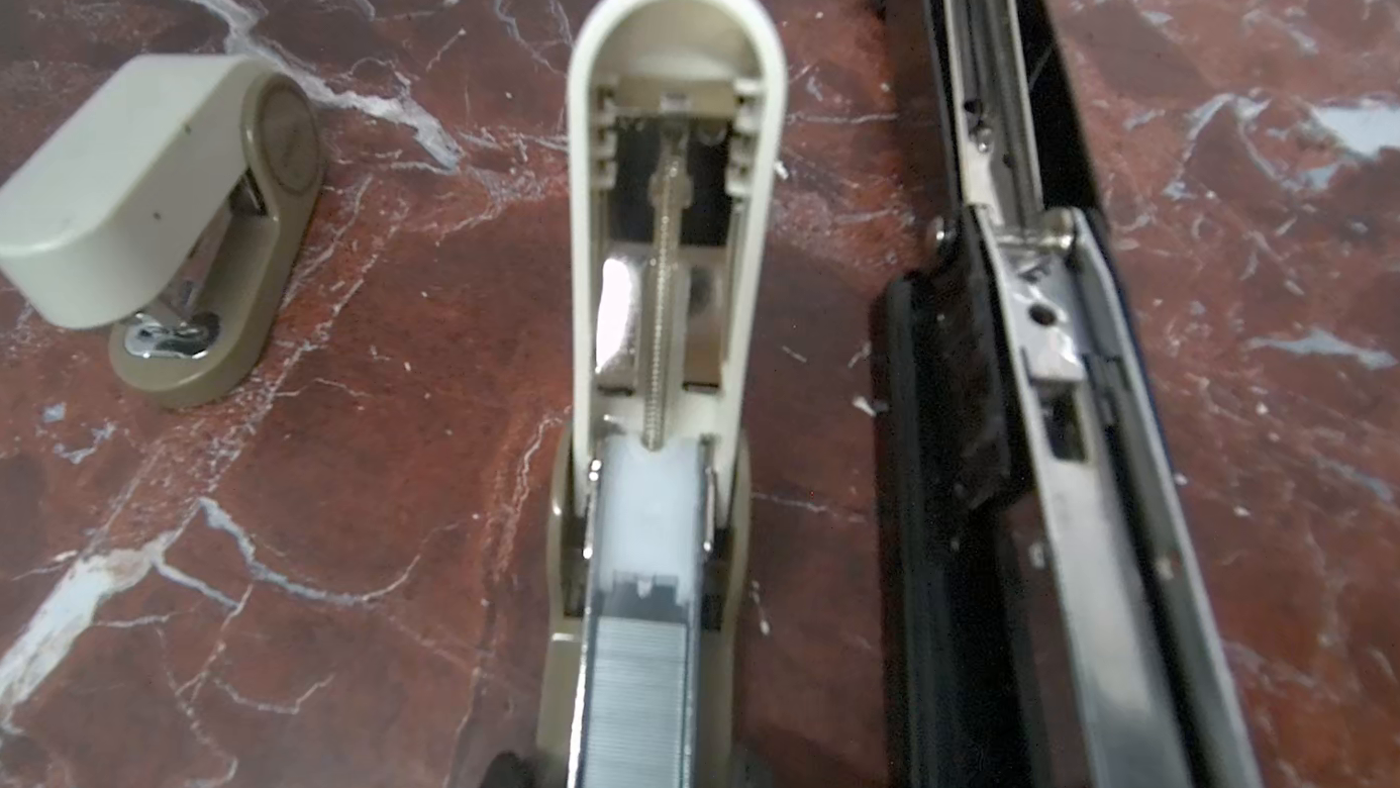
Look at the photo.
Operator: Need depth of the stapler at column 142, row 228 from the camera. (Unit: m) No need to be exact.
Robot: 0.11 metres.
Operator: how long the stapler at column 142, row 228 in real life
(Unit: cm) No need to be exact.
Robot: It's about 6 centimetres long.
